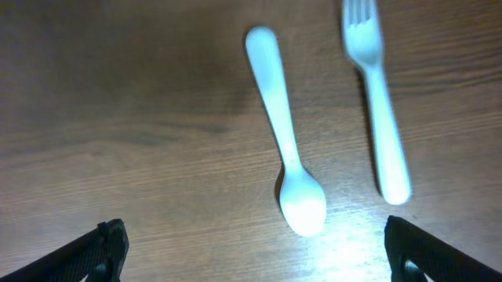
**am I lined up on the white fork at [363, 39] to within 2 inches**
No

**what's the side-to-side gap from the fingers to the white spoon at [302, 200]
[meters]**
It comes to 0.039 meters to the right.

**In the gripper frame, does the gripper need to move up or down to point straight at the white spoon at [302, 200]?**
It's down in the gripper's frame.

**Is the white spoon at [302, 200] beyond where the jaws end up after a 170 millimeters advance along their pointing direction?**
No

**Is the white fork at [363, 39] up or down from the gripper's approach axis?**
The gripper should go up.

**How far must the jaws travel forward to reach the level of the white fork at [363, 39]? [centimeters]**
Around 12.4 centimeters forward.

